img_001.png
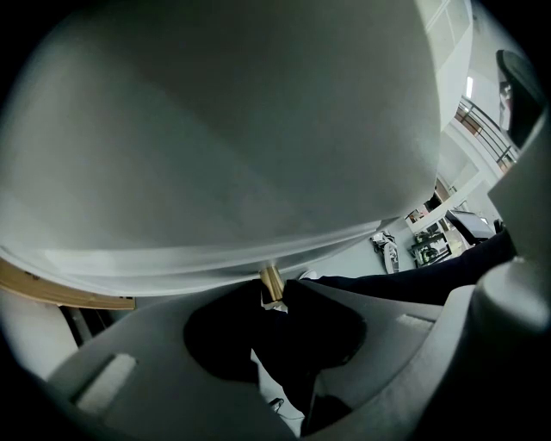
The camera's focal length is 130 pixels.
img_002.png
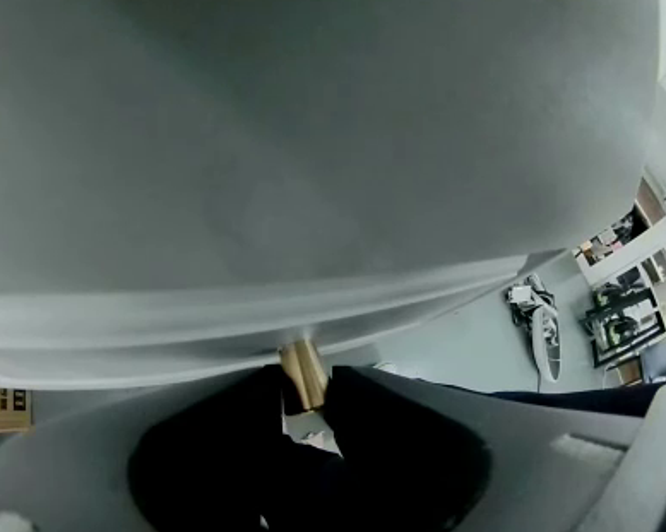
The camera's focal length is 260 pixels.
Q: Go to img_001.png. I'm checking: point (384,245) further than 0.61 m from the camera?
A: Yes.
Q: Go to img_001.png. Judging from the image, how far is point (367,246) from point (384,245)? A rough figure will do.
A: Just about 0.3 m.
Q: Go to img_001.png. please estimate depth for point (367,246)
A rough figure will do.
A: Around 1.2 m.
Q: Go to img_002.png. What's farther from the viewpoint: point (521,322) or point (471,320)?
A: Probably point (521,322).
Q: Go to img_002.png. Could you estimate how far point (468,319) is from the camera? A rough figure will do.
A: It's roughly 1.2 m from the lens.
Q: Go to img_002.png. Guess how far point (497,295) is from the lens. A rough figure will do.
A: The depth is 1.4 m.
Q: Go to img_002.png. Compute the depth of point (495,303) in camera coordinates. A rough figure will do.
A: 1.3 m or so.
